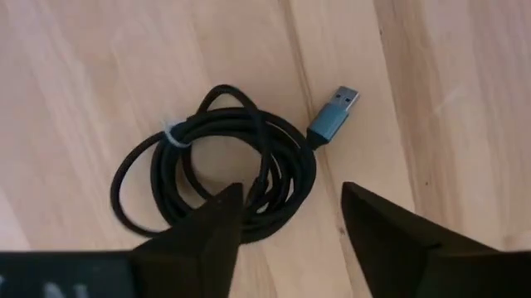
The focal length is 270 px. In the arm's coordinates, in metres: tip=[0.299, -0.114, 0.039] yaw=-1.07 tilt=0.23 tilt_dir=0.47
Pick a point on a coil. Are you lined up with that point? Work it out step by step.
Coil: at (217, 173)
Going straight down, the gripper lands at: (286, 178)
Gap right in the picture ≈ -0.040 m
Gap up in the picture ≈ -0.001 m
Picture right, in the arm's axes = (cos(yaw), sin(yaw)) = (cos(-1.07), sin(-1.07)) = (0.480, -0.877)
Picture up, in the arm's axes = (-sin(yaw), cos(yaw)) = (0.877, 0.480)
Move = gap right × picture right + gap up × picture up = -0.040 × (0.480, -0.877) + (-0.001) × (0.877, 0.480) = (-0.020, 0.035) m
Goal = tip + move = (0.299, -0.114) + (-0.020, 0.035) = (0.279, -0.079) m
Distance to move = √((-0.020)² + 0.035²) = 0.040 m
Lined up (within 0.02 m)? 0.040 ≥ 0.02, so no
